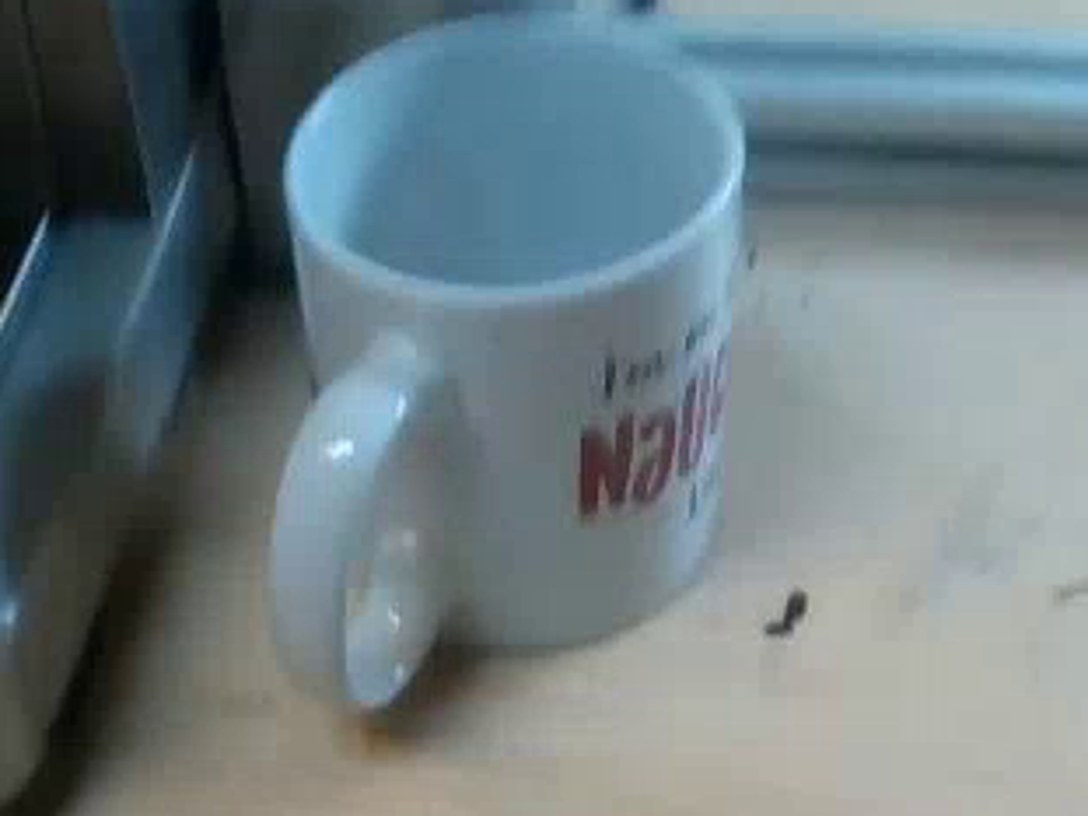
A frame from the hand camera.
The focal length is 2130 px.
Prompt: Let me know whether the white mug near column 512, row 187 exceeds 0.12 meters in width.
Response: No.

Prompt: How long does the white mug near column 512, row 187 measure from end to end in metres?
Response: 0.120

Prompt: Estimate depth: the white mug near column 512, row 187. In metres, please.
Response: 0.425

